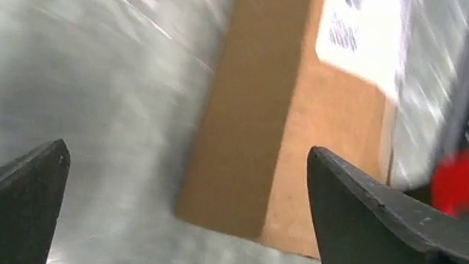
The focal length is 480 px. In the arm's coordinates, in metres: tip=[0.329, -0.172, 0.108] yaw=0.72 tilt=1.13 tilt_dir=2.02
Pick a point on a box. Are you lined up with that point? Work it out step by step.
Box: at (311, 66)
Going straight down, the gripper lands at: (98, 165)
Gap right in the image ≈ 0.070 m
Gap up in the image ≈ 0.044 m
Image right, in the arm's axes = (cos(yaw), sin(yaw)) = (cos(0.72), sin(0.72)) = (0.752, 0.659)
Image up, in the arm's axes = (-sin(yaw), cos(yaw)) = (-0.659, 0.752)
Move = gap right × image right + gap up × image up = 0.070 × (0.752, 0.659) + 0.044 × (-0.659, 0.752) = (0.024, 0.079) m
New position = tip + move = (0.329, -0.172) + (0.024, 0.079) = (0.353, -0.093) m
Length of the move = √(0.024² + 0.079²) = 0.083 m
Lined up (within 0.02 m)? 0.083 ≥ 0.02, so no
